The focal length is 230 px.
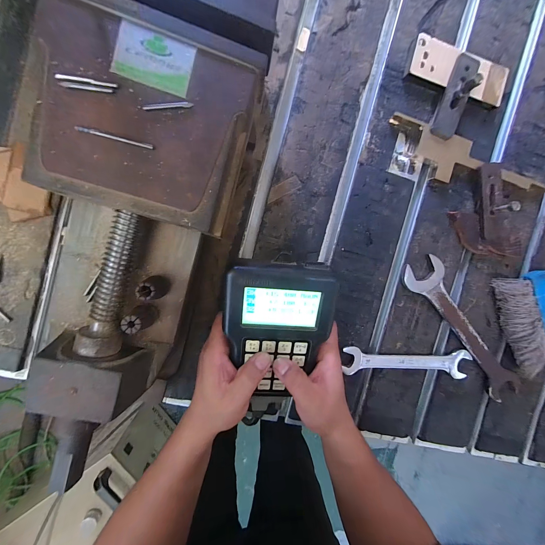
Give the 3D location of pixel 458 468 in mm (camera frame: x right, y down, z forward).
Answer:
(1007, 1059, 1256)

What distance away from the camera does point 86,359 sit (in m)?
0.171

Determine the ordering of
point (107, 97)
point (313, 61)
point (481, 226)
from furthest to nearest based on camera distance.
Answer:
point (481, 226) → point (313, 61) → point (107, 97)

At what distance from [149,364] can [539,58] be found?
61.5 cm

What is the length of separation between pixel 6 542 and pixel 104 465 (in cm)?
31.7

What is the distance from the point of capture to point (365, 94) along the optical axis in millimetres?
293

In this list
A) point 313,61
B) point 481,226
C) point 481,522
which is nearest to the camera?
point 313,61

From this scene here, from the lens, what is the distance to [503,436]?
1.179ft

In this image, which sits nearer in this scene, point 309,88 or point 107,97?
point 107,97

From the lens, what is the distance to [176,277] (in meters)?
0.212

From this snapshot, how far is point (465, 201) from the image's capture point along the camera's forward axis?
0.317 metres

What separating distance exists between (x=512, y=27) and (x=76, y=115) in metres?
0.514

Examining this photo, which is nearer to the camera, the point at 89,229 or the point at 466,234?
the point at 89,229

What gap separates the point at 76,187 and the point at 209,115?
0.106 m

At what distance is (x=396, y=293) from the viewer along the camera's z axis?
1.039ft

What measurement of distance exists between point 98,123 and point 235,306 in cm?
16.6

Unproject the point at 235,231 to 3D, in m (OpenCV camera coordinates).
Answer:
(-0.044, -0.050, 0.280)

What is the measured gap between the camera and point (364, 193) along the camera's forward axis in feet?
0.973

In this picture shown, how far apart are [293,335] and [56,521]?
1.030 meters

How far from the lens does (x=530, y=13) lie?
1.009 feet

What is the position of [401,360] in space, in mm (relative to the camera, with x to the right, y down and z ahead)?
(175, 119, 316)

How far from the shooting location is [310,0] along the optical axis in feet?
0.918

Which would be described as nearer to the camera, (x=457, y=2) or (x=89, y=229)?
(x=89, y=229)
